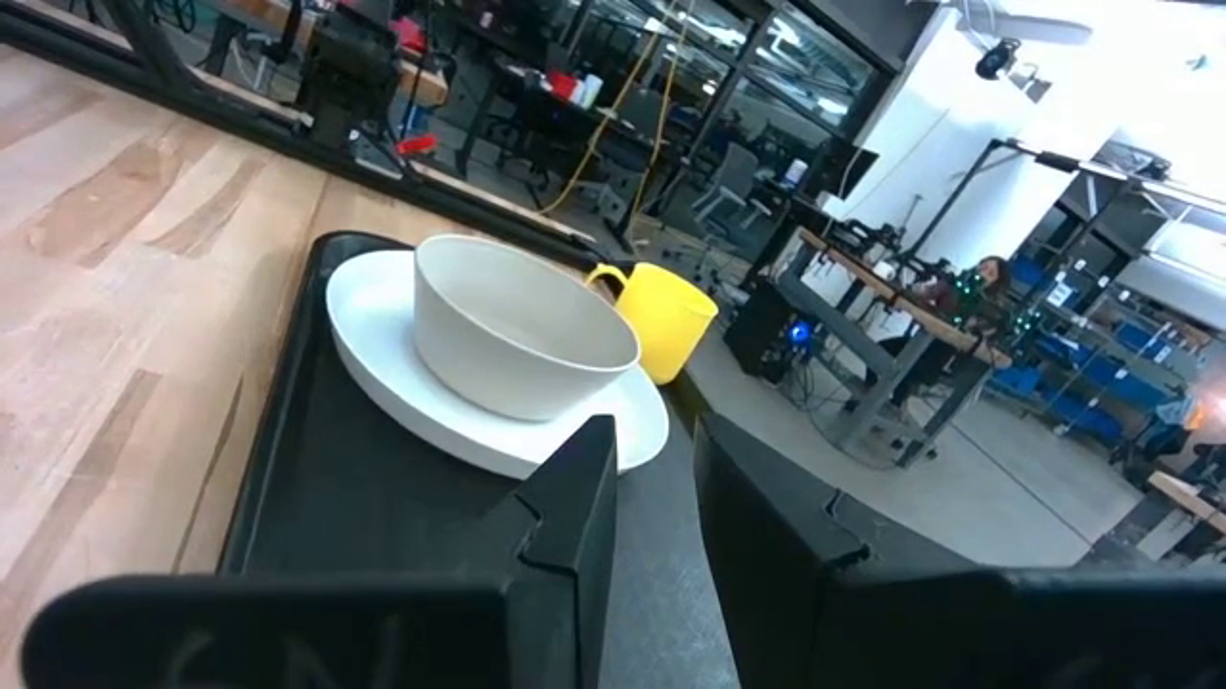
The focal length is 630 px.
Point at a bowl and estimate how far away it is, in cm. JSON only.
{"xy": [564, 341], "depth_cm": 49.4}
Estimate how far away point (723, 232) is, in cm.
468.2
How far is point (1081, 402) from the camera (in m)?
4.736
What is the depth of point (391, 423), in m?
0.358
